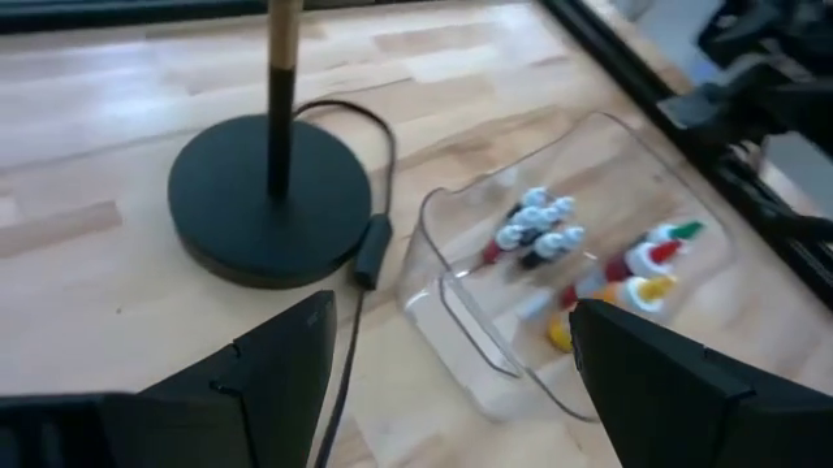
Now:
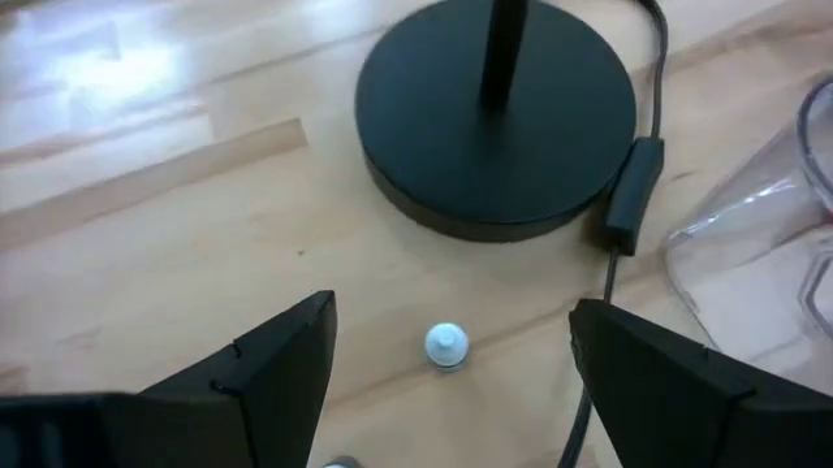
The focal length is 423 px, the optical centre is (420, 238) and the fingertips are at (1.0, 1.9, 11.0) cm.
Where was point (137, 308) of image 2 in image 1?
out of view
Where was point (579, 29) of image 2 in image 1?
[332, 142]
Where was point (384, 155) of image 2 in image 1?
[193, 229]
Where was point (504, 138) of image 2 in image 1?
[287, 214]
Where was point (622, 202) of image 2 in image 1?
[365, 255]
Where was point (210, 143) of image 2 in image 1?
[21, 223]
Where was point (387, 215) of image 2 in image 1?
[198, 275]
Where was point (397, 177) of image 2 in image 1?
[204, 245]
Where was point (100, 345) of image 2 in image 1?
out of view
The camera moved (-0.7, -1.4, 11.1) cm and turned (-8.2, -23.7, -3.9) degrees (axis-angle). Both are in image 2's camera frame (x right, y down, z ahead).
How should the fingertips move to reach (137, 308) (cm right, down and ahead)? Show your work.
Same point in image 1: out of view, so can't triangulate
Depth ≈ 22.3 cm
Right of the camera ≈ -15.1 cm
Down from the camera ≈ 3.8 cm
Offset = (right, down, depth) - fingertips = (-15.1, 3.8, 22.3) - (1.0, 1.9, 11.0) = (-16.1, 1.9, 11.3) cm
If I closed now, would that point be between the fingertips? no
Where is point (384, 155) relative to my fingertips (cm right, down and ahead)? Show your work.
Same point in image 1: (193, 229)
Lens distortion: small
With the camera's turn undone = (193, 229) rotated by (8.2, 23.7, 3.9) degrees = (388, 163)
Parallax in y = 163 - 155 = 8 px, too small to triangulate
Depth ≈ 22.5 cm
Right of the camera = (x - centre x) · depth / focal length = (384 - 420) · 22.5 / 423 = -1.9 cm
Down from the camera = (y - centre y) · depth / focal length = (155 - 238) · 22.5 / 423 = -4.4 cm
Offset = (right, down, depth) - fingertips = (-1.9, -4.4, 22.5) - (1.0, 1.9, 11.0) = (-2.9, -6.3, 11.5) cm
If I closed now, would that point be between the fingertips? no
